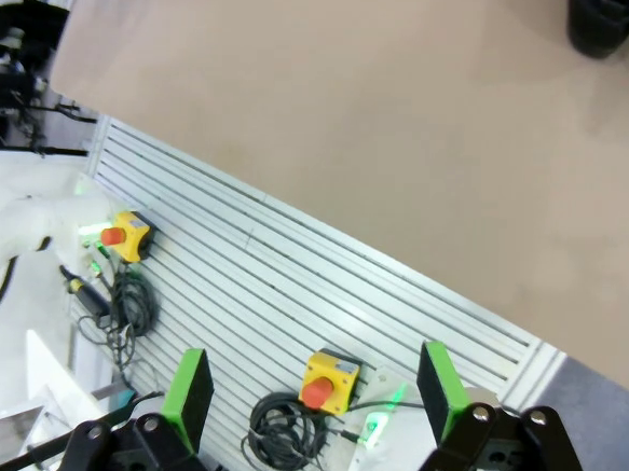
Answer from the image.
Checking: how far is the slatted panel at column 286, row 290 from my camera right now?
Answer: 0.641 m.
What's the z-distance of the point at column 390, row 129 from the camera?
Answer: 0.413 m.
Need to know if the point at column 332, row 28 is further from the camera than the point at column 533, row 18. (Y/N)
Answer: Y.
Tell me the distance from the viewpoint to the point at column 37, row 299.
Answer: 1.814 m.
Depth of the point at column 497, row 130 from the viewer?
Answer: 0.364 m.
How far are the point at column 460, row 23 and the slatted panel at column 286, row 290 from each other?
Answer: 0.472 m.
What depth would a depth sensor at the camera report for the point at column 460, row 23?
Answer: 0.366 m.
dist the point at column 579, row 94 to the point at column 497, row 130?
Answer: 0.104 m.
